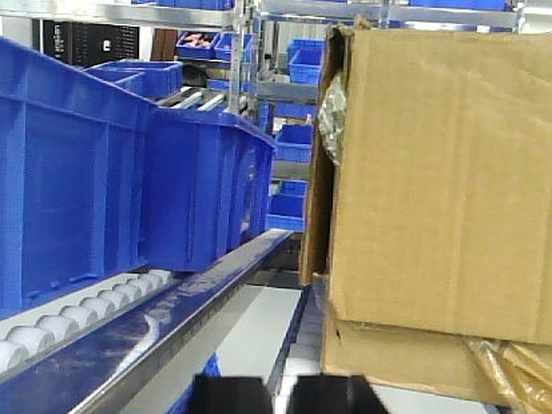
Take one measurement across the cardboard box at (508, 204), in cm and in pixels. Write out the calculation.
Actual size ~ 19.4 cm
Edge pixels: (501, 405), (514, 35)
Size in the image = sqrt((514 - 501)**2 + (405 - 35)**2) = 370 px
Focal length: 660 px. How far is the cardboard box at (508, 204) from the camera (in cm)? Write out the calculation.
Distance from the camera = focal length * actual size / size in the image = 660 * 19.4 / 370 = 34.6 cm
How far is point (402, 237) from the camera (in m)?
0.356
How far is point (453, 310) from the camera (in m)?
0.352
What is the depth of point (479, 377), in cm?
35.9
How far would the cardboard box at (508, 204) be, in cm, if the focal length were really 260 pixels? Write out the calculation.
Distance from the camera = focal length * actual size / size in the image = 260 * 19.4 / 370 = 13.6 cm
